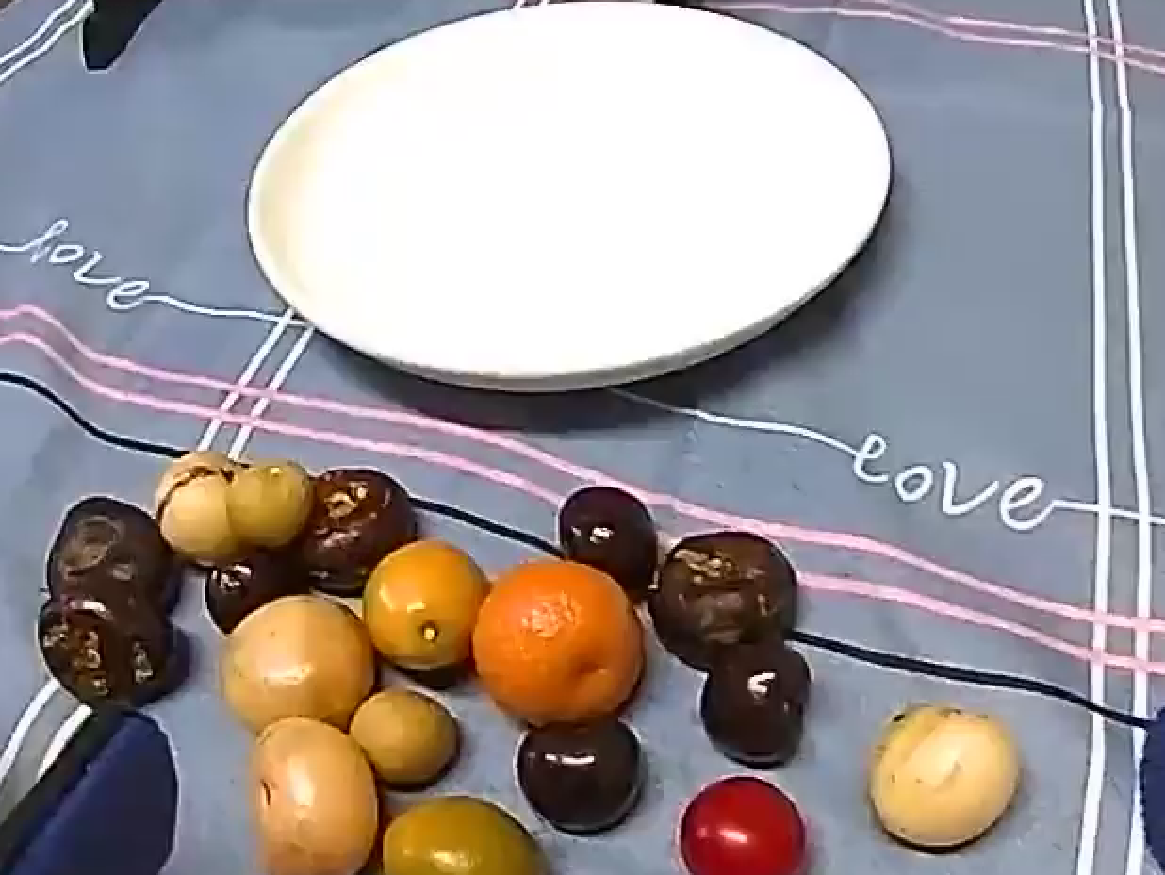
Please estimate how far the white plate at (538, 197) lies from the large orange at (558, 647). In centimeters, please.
23.6

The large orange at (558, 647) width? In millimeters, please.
47

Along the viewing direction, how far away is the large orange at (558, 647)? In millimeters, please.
300

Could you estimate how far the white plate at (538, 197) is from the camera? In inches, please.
19.0

